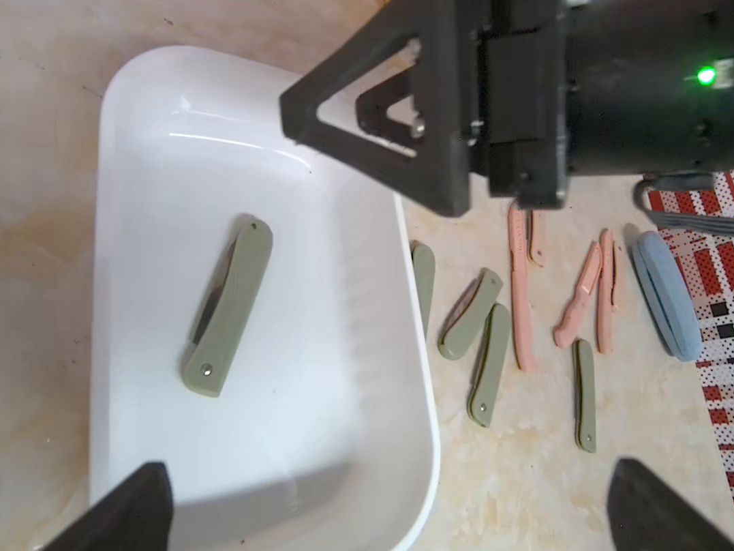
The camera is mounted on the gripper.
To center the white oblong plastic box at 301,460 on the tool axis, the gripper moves 5cm to the left and 15cm down.
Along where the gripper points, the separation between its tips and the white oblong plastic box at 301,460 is 12cm.
